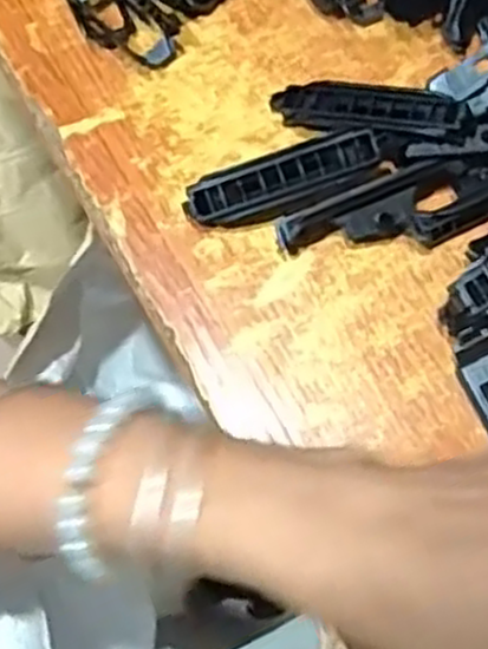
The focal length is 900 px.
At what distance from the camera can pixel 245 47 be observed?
1.248 feet

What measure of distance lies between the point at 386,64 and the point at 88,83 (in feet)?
0.408

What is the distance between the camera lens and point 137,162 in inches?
14.48

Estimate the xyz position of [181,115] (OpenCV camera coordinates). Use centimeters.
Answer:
(-2.5, -8.6, 37.3)

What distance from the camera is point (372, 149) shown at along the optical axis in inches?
13.29

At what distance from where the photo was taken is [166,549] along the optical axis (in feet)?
0.845

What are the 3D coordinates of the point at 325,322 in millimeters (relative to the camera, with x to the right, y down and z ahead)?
(32, -1, 347)

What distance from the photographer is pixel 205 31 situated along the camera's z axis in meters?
0.384

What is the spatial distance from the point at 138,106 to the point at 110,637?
0.267m

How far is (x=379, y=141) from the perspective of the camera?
1.131ft

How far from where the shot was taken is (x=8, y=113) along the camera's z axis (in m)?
0.845

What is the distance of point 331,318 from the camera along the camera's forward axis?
1.138 feet

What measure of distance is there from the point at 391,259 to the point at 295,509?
0.139m

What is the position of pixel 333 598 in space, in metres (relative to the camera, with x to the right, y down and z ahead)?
(0.024, 0.071, 0.234)

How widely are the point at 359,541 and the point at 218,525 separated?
0.134 feet

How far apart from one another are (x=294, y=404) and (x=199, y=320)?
1.93 inches

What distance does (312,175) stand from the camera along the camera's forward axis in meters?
0.344
